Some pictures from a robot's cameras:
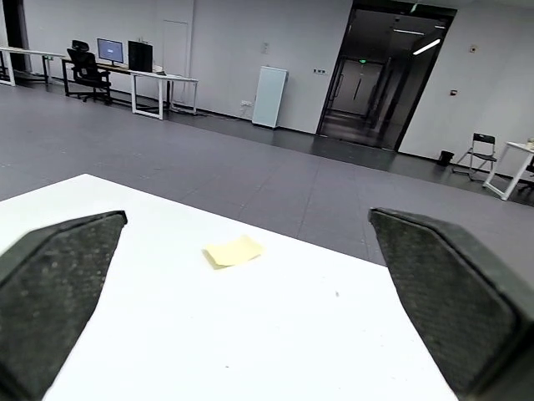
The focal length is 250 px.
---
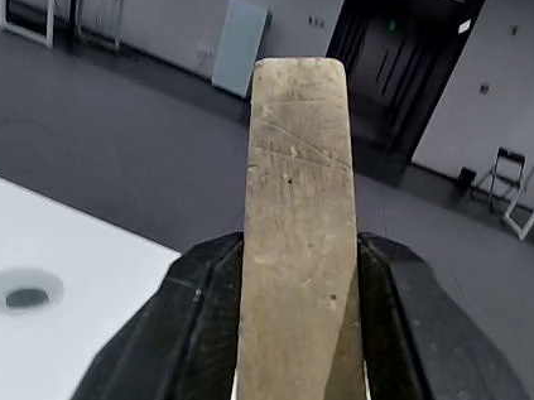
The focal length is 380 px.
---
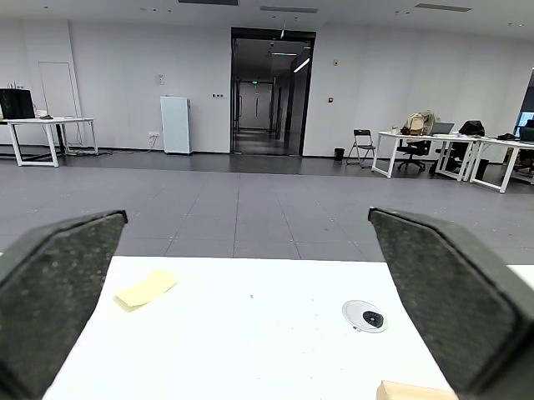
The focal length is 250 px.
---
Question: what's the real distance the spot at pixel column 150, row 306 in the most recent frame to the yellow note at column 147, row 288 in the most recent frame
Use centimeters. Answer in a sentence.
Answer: The 3D distance between the spot at pixel column 150, row 306 in the most recent frame and the yellow note at column 147, row 288 in the most recent frame comes to 3.9 cm.

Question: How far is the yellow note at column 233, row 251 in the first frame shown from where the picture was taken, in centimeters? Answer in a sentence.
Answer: The distance from the camera to the yellow note at column 233, row 251 in the first frame shown is 40.9 cm.

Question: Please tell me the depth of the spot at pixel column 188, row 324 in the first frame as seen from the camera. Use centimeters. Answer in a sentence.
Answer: The spot at pixel column 188, row 324 in the first frame is at a depth of 28.3 cm.

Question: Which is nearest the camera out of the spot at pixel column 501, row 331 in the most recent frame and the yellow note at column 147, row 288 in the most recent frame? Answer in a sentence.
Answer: Of the spot at pixel column 501, row 331 in the most recent frame and the yellow note at column 147, row 288 in the most recent frame, the camera is closer to the spot at pixel column 501, row 331 in the most recent frame.

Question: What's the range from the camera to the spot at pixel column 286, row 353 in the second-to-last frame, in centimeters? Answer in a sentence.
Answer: The spot at pixel column 286, row 353 in the second-to-last frame appears at a camera distance of 8.1 cm.

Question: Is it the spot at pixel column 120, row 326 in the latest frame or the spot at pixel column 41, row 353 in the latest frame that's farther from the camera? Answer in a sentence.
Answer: Between the spot at pixel column 120, row 326 in the latest frame and the spot at pixel column 41, row 353 in the latest frame, the more distant from the lens is the spot at pixel column 120, row 326 in the latest frame.

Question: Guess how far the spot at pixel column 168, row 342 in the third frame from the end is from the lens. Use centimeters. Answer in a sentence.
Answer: From the lens, the spot at pixel column 168, row 342 in the third frame from the end is about 26.0 cm away.

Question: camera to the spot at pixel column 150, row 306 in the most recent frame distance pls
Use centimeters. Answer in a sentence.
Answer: From where the picture was taken, the spot at pixel column 150, row 306 in the most recent frame is about 36.5 cm away.

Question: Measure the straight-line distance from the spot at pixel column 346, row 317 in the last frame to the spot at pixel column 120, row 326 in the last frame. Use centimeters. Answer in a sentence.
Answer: A straight line from the spot at pixel column 346, row 317 in the last frame to the spot at pixel column 120, row 326 in the last frame would be 30.8 cm long.

